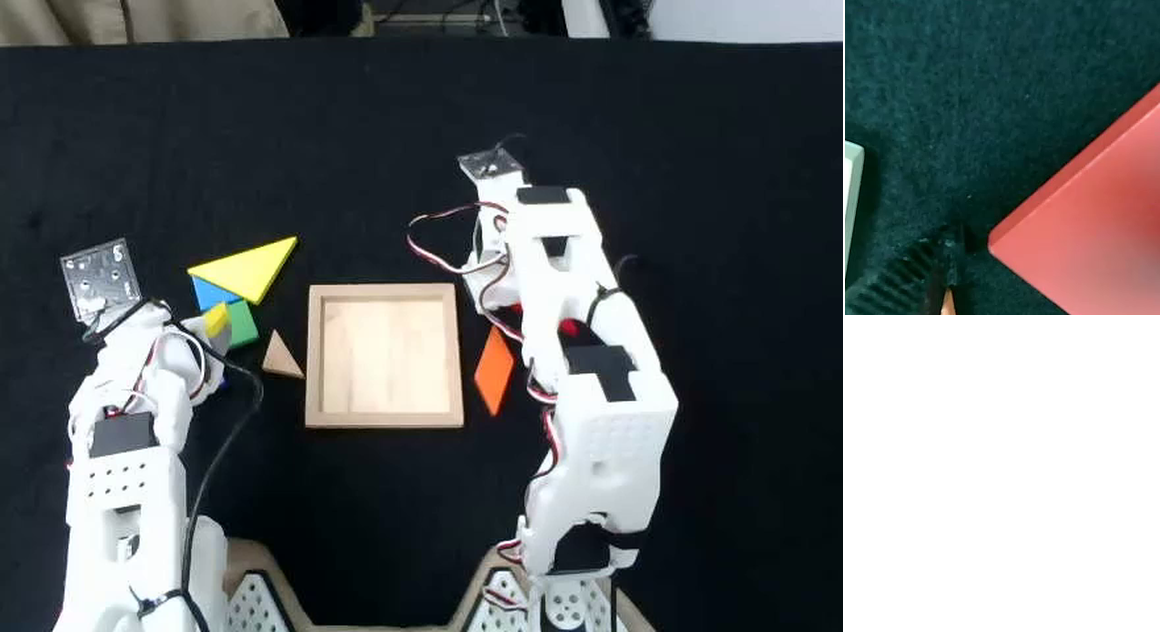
How far away does the point at (1012, 297) sit from the point where this was shot? A rough figure will do.
Answer: 12 centimetres
So how far away from us is the red triangle at (1117, 208) in this picture? A rough figure will do.
Answer: 10 centimetres
Camera-to-point at (996, 164) range? A rough figure will do.
Answer: 10 centimetres
What depth would a depth sensor at the camera report for the point at (1142, 164)? A rough figure will do.
Answer: 10 centimetres
depth from camera for the point at (1076, 297)
A rough figure will do.
Answer: 12 centimetres
What's the camera's distance to the point at (1018, 99)? A rough figure will do.
Answer: 10 centimetres
depth from camera for the point at (886, 172)
A rough figure will do.
Answer: 11 centimetres
